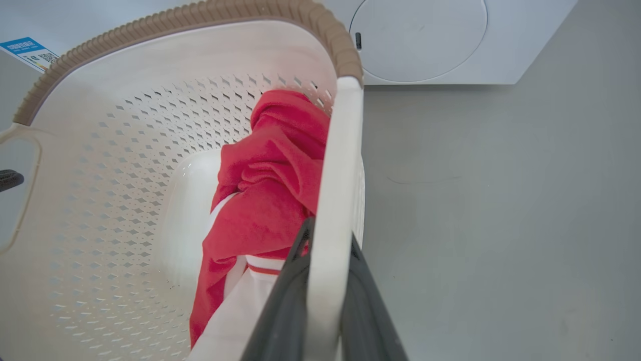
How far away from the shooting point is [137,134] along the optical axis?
0.732 ft

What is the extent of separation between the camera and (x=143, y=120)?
8.57 inches

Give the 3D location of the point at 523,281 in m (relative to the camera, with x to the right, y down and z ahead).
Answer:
(0.191, 0.076, 0.227)

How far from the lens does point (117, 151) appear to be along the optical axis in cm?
22.3

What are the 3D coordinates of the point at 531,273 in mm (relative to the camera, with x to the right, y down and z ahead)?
(199, 69, 227)

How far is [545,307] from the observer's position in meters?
0.22

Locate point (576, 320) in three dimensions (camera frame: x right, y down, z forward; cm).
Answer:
(22.9, 10.7, 20.8)

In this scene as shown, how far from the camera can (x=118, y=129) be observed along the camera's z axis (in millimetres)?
214

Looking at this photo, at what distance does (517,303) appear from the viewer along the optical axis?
223 mm

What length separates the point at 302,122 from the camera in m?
0.16

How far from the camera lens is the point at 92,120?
0.654 feet

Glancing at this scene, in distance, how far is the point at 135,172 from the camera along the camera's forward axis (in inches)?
9.45
